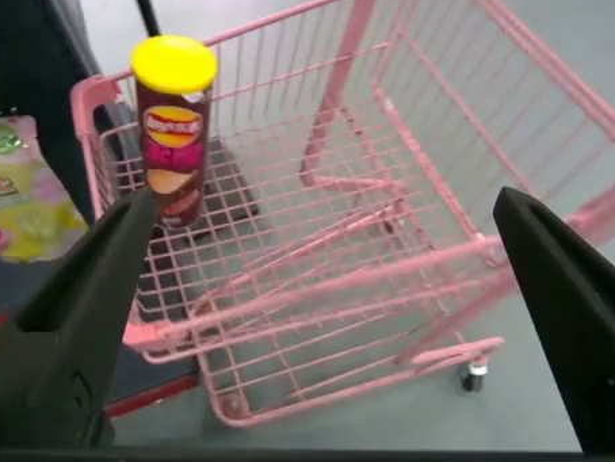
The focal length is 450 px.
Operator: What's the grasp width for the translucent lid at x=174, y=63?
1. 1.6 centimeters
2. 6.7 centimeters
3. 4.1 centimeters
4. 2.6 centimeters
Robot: 2
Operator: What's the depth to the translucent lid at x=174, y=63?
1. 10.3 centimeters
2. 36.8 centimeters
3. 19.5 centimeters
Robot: 2
